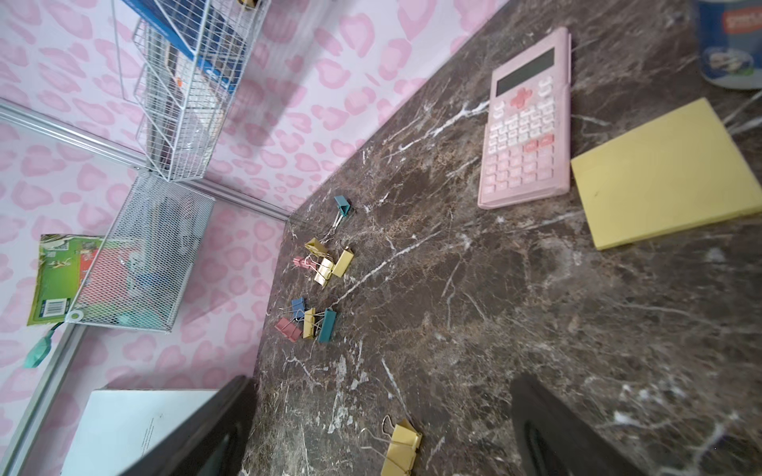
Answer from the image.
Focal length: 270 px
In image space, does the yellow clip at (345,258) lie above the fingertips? Yes
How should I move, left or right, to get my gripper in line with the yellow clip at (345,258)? Left
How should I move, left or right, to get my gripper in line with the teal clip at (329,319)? Left
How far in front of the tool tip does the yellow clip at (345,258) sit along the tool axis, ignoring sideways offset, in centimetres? Approximately 36 cm
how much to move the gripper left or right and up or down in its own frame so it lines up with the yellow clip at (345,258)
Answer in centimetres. Left 6 cm; down 16 cm
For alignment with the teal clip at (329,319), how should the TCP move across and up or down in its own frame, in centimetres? Left 9 cm; down 24 cm
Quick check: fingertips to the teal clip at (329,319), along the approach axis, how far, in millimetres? Approximately 301 mm
